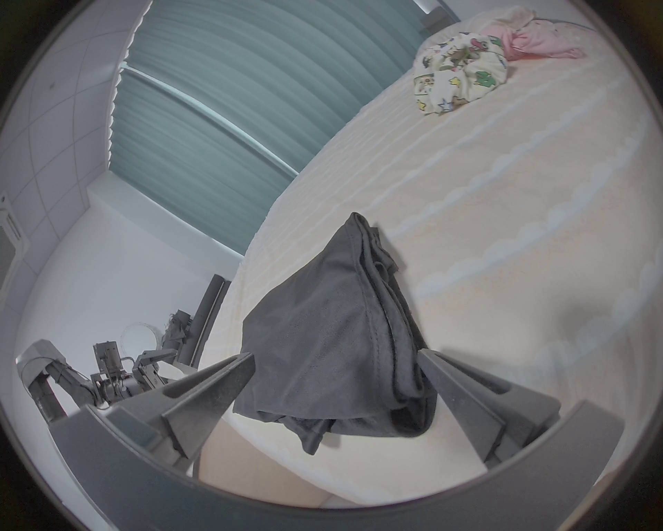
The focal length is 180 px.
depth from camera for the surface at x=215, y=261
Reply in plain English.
Around 2.25 meters.
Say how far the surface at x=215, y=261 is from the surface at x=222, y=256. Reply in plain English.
roughly 0.13 meters
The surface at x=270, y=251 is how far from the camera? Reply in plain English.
The depth is 0.59 meters.
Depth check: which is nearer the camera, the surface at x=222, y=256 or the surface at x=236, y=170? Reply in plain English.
Should be the surface at x=236, y=170.
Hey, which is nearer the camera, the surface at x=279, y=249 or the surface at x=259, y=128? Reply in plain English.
The surface at x=279, y=249 sits closer.
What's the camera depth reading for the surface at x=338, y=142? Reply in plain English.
Roughly 0.77 meters from the viewpoint.
